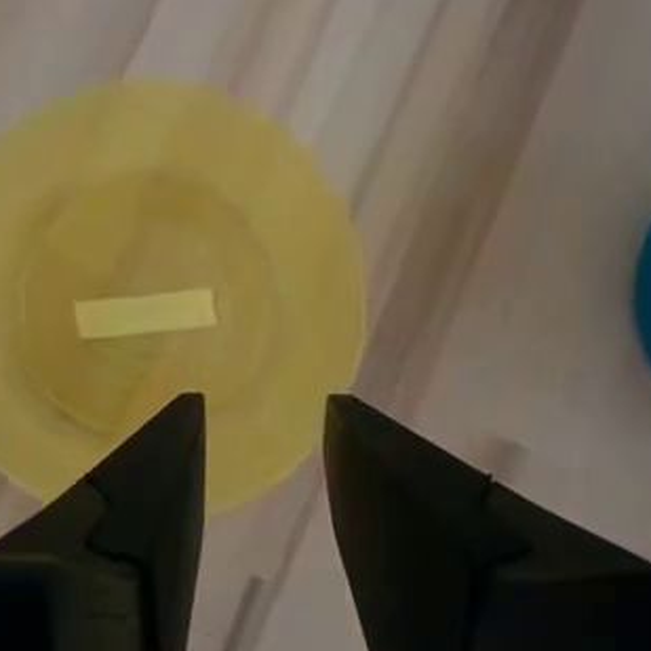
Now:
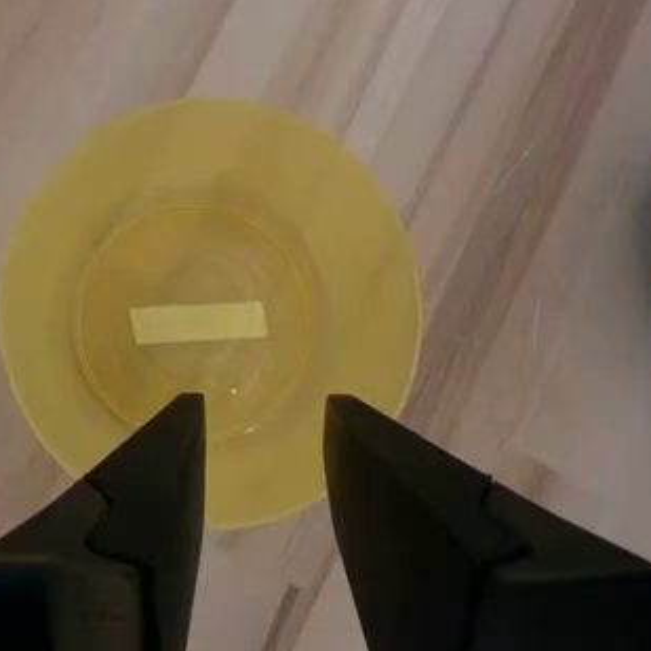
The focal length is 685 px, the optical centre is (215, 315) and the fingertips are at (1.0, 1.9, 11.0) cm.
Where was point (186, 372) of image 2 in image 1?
[134, 366]
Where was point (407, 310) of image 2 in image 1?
[355, 299]
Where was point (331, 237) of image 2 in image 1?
[278, 222]
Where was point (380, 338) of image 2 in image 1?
[328, 324]
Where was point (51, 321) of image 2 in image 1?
out of view
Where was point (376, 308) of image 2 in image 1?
[323, 294]
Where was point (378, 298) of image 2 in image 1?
[325, 283]
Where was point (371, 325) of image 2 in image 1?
[321, 311]
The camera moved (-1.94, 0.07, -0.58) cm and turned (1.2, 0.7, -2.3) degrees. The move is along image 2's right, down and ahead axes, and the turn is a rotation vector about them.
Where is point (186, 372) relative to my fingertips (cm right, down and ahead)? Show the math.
In image 1: (134, 366)
Lens distortion: small
With the camera's turn undone = (134, 366) rotated by (-1.2, -0.7, 2.3) degrees = (123, 377)
Disparity in x = 123 - 186 = -63 px
Pixels from centre = 123 - 215 = -92 px
Depth = (focal length · move right - pixels from centre · move ahead) / disparity = (685 · (-1.94) - (-92) · (-0.58)) / (-63) = (-1328.9 - 53.36) / (-63) = -1382.26 / (-63) = 21.9 cm
Right of the camera = (x - centre x) · depth / focal length = (186 - 215) · 21.9 / 685 = -0.9 cm
Down from the camera = (y - centre y) · depth / focal length = (372 - 315) · 21.9 / 685 = 1.8 cm
From the fingertips = (right, down, depth) - fingertips = (-0.9, 1.8, 21.9) - (1.0, 1.9, 11.0) = (-1.9, -0.1, 10.9) cm
Would closing now pinch that exact spot? no
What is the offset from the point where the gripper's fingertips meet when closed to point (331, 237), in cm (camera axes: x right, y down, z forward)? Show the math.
In image 1: (278, 222)
Lens distortion: small
With the camera's turn undone = (278, 222) rotated by (-1.2, -0.7, 2.3) degrees = (273, 239)
Disparity in x = 273 - 331 = -58 px
Pixels from centre = 273 - 215 = 58 px
Depth = (focal length · move right - pixels from centre · move ahead) / disparity = (685 · (-1.94) - 58 · (-0.58)) / (-58) = (-1328.9 - (-33.64)) / (-58) = -1295.26 / (-58) = 22.3 cm
Right of the camera = (x - centre x) · depth / focal length = (331 - 215) · 22.3 / 685 = 3.8 cm
Down from the camera = (y - centre y) · depth / focal length = (237 - 315) · 22.3 / 685 = -2.5 cm
From the fingertips = (right, down, depth) - fingertips = (3.8, -2.5, 22.3) - (1.0, 1.9, 11.0) = (2.8, -4.4, 11.3) cm
Would closing now pinch that exact spot? no
